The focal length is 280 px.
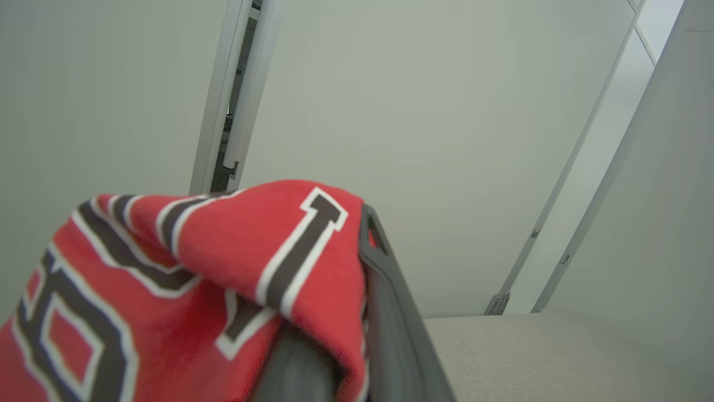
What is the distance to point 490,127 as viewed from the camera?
0.71 meters

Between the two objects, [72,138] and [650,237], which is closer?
[72,138]

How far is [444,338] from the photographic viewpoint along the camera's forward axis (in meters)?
0.43

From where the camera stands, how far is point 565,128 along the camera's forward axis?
0.86 metres

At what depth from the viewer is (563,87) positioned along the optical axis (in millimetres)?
781

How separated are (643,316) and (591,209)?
32.3 centimetres

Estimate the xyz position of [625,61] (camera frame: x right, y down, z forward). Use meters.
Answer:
(0.823, -0.419, 0.777)

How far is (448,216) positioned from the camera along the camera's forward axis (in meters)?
0.77

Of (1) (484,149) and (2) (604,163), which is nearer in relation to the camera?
(1) (484,149)

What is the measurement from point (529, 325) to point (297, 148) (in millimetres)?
584

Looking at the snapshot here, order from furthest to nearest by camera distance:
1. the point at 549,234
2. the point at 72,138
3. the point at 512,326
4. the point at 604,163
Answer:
the point at 549,234, the point at 604,163, the point at 512,326, the point at 72,138

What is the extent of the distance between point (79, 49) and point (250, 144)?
0.25 metres

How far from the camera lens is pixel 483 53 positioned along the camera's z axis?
612 mm

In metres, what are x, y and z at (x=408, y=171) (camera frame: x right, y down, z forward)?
(0.128, -0.067, 0.647)

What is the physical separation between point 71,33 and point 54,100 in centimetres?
9.0

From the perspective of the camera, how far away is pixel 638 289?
2.216ft

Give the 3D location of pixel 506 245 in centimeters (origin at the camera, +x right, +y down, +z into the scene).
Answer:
(54.7, 16.8, 97.0)

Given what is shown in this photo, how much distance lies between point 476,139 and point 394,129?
26.1 cm

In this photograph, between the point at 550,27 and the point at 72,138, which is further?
the point at 550,27

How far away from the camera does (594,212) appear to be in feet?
2.69

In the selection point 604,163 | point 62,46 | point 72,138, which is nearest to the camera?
point 62,46

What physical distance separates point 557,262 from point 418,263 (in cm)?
50.9

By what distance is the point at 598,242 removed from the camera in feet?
2.60
